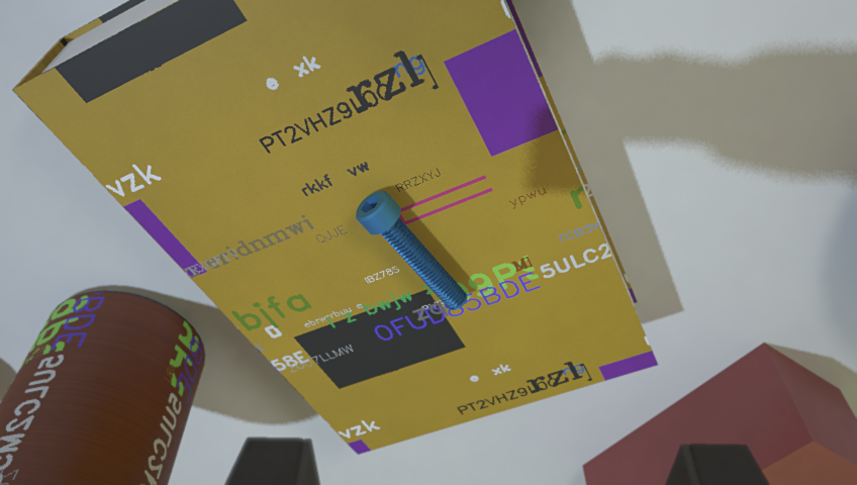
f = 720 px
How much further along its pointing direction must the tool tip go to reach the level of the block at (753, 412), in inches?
5.0 inches
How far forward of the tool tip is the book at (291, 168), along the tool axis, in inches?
4.6 inches
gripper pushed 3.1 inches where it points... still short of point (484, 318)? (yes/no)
yes
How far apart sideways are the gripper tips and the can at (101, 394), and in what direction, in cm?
left by 12.6 centimeters
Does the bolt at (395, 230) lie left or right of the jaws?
left
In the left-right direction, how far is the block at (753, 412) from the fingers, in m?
right by 0.126 meters
